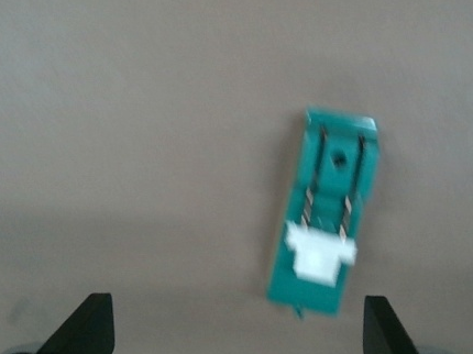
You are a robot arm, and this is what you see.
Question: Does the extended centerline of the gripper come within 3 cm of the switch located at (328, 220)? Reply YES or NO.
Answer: NO

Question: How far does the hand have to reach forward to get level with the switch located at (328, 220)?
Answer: 8.0 cm

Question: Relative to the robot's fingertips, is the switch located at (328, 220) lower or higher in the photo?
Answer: higher

